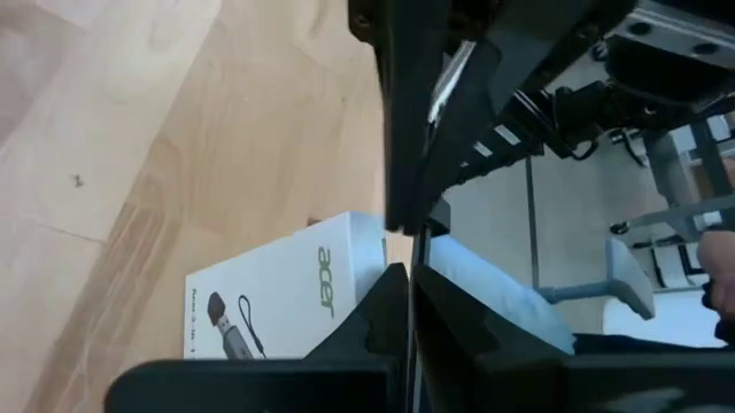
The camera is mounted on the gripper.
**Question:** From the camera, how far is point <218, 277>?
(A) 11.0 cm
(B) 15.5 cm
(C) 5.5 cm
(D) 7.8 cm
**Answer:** (B) 15.5 cm

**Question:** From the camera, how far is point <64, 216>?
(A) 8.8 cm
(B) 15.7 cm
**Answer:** (B) 15.7 cm

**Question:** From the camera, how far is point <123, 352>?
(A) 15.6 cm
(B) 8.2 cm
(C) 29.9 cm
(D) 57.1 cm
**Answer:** (A) 15.6 cm

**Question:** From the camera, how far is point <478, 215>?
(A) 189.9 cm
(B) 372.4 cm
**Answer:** (A) 189.9 cm

